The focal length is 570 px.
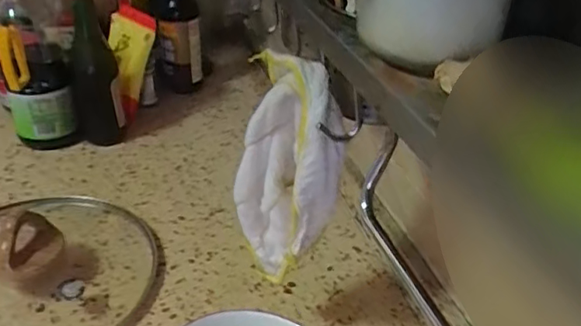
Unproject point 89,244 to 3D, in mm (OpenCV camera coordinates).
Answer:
(-238, 96, 672)

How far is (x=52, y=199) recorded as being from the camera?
71.6 centimetres

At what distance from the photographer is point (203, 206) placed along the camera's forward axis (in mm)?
729

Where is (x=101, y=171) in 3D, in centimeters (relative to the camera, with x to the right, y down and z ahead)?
(-26.0, 1.2, 77.9)

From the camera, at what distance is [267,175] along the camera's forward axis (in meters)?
0.462

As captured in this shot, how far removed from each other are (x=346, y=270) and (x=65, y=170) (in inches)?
16.84

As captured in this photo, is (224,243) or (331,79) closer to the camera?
(331,79)

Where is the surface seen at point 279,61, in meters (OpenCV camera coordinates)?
(-0.008, -0.076, 0.424)

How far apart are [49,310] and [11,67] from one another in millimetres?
380

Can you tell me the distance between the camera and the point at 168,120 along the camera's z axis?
916 mm

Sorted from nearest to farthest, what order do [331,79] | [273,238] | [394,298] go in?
[331,79] < [273,238] < [394,298]

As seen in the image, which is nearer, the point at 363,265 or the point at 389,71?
the point at 389,71

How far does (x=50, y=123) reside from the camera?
81.2 centimetres

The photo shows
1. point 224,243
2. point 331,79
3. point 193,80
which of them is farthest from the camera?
point 193,80

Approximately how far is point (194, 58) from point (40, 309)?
1.663ft

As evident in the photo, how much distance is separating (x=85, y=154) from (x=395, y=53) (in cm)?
62.0

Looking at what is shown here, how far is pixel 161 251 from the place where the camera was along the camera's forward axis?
2.166 feet

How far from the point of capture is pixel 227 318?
0.492 metres

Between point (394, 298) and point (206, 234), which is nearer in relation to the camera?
point (394, 298)

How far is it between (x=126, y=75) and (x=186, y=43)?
0.122 m

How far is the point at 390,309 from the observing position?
23.31 inches

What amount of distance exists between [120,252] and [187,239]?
3.12 inches

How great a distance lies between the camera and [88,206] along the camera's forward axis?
0.723m
